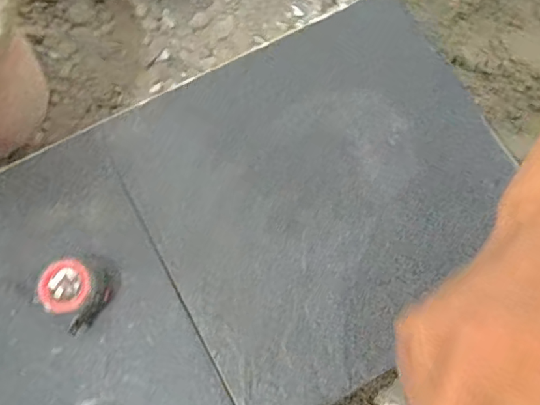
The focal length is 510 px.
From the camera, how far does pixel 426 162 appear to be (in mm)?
569

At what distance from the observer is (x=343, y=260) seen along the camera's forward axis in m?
0.537

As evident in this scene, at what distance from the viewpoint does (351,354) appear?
0.504 meters

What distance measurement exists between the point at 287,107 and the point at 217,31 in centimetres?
19.0

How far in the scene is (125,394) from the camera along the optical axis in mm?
510

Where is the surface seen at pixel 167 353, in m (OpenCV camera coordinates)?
(-0.103, 0.154, 0.521)

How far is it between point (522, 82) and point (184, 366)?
0.530 meters

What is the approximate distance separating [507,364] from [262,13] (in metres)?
0.676

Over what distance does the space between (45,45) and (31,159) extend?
218mm

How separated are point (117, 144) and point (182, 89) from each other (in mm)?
101

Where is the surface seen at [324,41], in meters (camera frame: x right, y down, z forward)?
(0.067, -0.195, 0.626)

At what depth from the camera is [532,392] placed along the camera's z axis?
127 mm

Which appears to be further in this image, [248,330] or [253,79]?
[253,79]

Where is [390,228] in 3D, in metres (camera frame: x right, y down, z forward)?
(0.132, 0.029, 0.546)

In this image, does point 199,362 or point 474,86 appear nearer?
point 199,362

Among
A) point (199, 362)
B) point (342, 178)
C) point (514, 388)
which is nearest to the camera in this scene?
point (514, 388)

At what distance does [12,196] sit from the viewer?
1.924ft

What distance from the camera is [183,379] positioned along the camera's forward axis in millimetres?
512

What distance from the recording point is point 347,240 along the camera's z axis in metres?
0.545

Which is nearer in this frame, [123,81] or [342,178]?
[342,178]

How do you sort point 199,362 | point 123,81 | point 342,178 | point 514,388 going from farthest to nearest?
point 123,81 > point 342,178 > point 199,362 > point 514,388

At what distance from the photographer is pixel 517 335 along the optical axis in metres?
0.140

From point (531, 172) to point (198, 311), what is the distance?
0.394 m
